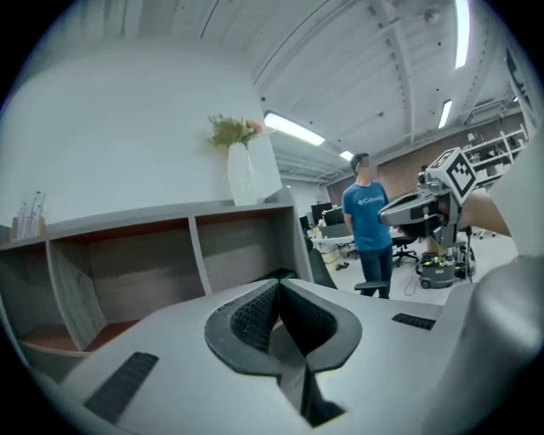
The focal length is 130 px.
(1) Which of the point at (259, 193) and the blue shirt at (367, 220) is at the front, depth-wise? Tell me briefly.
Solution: That's the point at (259, 193).
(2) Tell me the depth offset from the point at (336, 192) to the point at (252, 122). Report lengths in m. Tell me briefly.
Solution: Close to -4.740 m.
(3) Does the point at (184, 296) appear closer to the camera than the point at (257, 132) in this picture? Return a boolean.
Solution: true
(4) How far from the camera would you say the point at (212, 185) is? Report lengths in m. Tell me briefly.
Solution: Its depth is about 0.371 m.
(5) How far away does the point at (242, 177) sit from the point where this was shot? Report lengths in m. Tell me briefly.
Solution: It's roughly 0.341 m from the lens.
